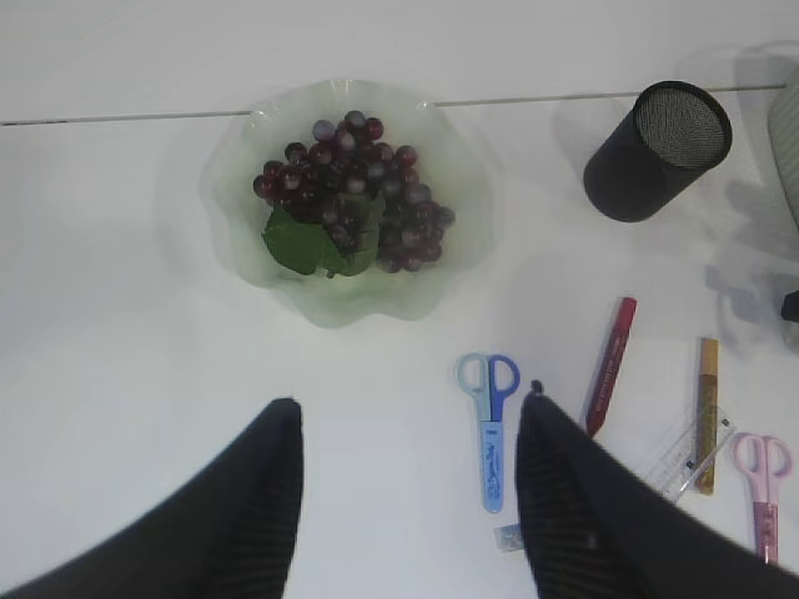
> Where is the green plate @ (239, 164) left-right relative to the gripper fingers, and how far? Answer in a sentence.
The left-right offset of the green plate @ (239, 164) with respect to the end effector is 13.3 cm to the left.
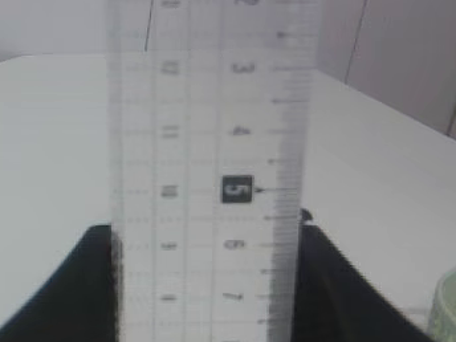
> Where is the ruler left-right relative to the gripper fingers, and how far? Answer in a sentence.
The left-right offset of the ruler with respect to the end effector is 0.1 cm to the right.
